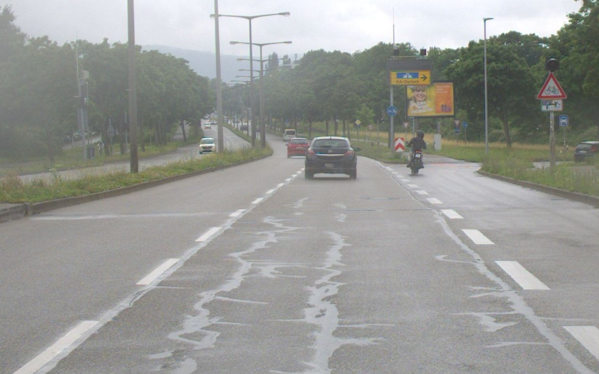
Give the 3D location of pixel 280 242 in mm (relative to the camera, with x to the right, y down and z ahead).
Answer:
(-243, 720, 20897)

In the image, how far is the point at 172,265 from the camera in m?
17.5

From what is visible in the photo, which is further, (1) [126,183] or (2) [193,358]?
(1) [126,183]

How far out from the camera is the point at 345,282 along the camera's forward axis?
52.0ft

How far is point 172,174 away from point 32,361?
1453 inches

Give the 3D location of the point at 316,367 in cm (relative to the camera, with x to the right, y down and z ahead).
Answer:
(11, 115, 1035)

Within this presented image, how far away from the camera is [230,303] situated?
542 inches

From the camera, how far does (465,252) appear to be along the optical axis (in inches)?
768

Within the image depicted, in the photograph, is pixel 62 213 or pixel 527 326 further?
pixel 62 213

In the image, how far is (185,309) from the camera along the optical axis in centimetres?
1338

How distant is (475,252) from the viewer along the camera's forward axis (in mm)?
19532

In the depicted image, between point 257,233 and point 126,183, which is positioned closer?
point 257,233

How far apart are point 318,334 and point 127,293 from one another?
3128mm

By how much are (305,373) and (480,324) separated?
2976 mm

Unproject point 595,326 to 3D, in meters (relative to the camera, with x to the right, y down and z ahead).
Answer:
(2.30, 1.08, 12.51)

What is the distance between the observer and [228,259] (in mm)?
18263

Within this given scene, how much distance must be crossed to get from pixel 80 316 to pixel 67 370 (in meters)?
2.71

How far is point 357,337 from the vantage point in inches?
465

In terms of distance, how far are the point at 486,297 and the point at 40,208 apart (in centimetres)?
1422

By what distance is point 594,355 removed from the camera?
35.3 ft

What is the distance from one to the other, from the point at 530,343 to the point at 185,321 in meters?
2.74

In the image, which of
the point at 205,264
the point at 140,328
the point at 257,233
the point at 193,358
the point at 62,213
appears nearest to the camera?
the point at 193,358

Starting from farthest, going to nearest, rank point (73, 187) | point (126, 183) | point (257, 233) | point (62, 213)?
point (126, 183) → point (73, 187) → point (62, 213) → point (257, 233)
